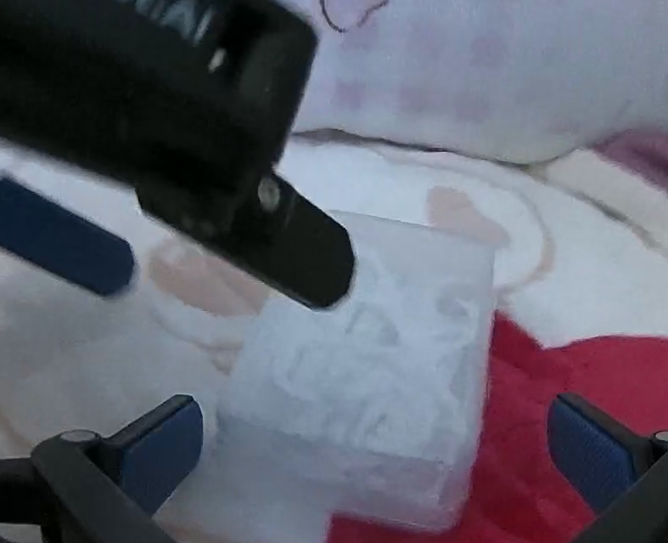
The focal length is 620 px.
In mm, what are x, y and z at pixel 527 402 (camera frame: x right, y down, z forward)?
(55, 38, 174)

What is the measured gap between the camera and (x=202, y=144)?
73 mm

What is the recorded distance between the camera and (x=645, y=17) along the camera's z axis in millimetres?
236

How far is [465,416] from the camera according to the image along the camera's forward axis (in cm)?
14.1

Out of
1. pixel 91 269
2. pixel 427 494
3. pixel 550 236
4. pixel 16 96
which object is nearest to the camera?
pixel 16 96

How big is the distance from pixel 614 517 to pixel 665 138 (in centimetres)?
23.8

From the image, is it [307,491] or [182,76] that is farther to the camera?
[307,491]

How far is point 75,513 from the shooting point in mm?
71

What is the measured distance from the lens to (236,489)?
0.487 feet

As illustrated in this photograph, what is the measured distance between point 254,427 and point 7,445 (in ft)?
0.230

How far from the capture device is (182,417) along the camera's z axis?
119 millimetres

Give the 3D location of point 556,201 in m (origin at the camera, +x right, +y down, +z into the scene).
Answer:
(0.094, -0.029, 0.256)

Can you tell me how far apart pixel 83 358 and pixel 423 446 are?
0.102m

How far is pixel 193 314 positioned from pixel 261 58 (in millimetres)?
134

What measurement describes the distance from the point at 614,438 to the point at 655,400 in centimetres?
9.0

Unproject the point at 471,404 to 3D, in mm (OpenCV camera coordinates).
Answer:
(32, 31, 144)

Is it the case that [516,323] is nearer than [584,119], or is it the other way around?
[516,323]

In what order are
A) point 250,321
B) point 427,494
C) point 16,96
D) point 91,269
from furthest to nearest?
point 250,321
point 91,269
point 427,494
point 16,96

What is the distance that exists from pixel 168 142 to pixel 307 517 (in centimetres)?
10.4

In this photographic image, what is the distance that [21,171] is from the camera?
0.769 ft

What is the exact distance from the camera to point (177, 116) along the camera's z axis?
68 millimetres

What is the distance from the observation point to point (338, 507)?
14.5 cm
